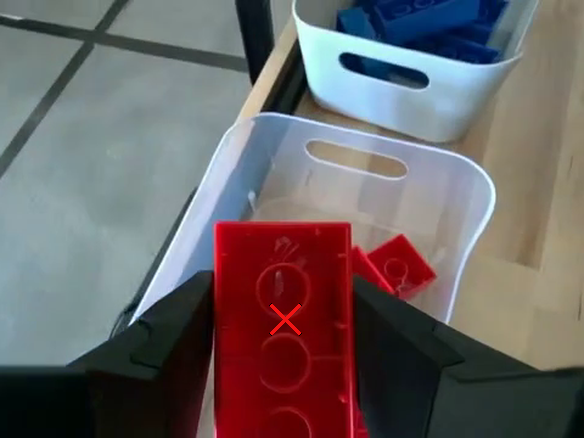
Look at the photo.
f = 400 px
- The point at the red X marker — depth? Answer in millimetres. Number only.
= 89
